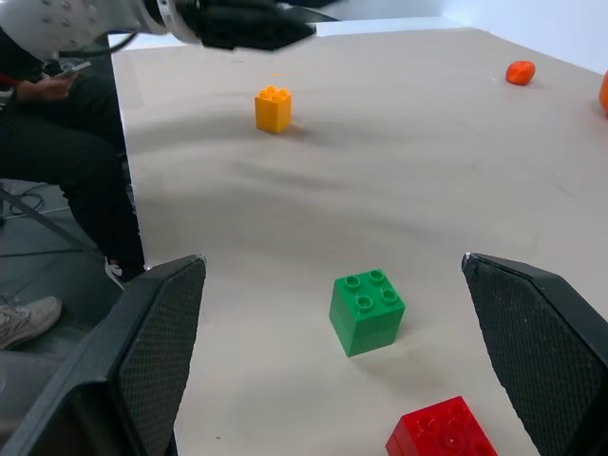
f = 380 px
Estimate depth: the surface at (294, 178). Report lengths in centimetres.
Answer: 35.2 centimetres
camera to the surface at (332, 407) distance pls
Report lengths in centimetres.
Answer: 19.3 centimetres
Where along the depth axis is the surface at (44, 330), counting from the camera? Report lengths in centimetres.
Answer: 104.9 centimetres
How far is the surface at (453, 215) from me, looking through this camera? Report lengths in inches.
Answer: 12.2 inches
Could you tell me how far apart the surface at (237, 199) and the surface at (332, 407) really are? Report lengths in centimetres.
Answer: 19.0 centimetres
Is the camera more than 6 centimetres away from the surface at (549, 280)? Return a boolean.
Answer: true
